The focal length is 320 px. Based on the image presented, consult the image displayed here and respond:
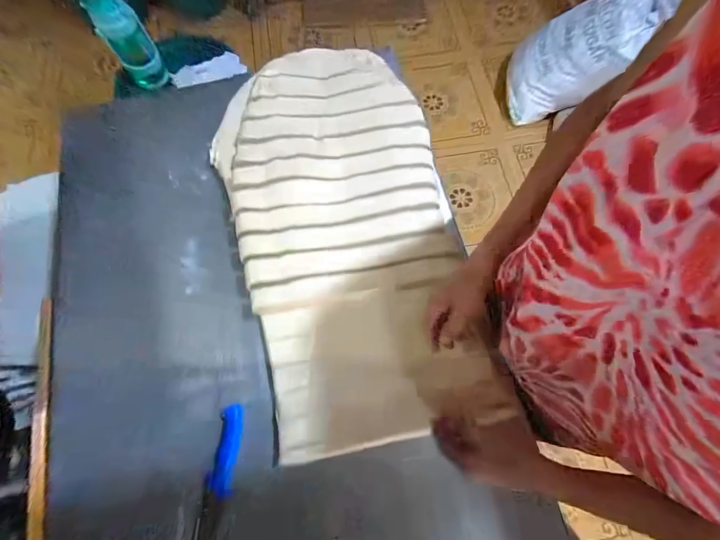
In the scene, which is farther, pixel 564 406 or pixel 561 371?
pixel 564 406

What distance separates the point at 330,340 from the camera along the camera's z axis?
57.5 cm

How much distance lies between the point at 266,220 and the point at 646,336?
558 millimetres

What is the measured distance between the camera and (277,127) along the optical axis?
0.661m

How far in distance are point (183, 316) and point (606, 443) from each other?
0.704 m

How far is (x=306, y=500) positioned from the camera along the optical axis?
2.180 feet

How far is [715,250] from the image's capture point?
0.214m

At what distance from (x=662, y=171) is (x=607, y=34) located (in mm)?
1458

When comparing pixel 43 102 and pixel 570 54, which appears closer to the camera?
pixel 570 54

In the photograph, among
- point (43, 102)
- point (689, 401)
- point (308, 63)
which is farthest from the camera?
point (43, 102)

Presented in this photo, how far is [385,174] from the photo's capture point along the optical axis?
640 mm

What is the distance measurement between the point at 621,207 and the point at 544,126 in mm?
1695

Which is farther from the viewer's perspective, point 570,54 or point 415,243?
point 570,54

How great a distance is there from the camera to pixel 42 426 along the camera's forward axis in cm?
57.5

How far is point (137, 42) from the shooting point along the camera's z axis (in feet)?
3.204

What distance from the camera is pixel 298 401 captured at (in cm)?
54.8

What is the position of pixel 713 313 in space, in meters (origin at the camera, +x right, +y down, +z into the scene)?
(0.244, 0.030, 0.222)

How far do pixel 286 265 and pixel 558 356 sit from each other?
43.9 cm

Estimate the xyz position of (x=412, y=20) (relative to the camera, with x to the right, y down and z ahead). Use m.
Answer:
(0.290, -1.379, 1.776)

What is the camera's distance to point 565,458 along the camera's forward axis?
41.8 cm

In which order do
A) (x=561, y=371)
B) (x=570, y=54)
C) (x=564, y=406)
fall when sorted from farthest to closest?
(x=570, y=54)
(x=564, y=406)
(x=561, y=371)

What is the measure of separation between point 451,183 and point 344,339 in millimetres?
1221

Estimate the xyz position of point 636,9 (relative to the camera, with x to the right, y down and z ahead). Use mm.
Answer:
(975, -917, 1134)
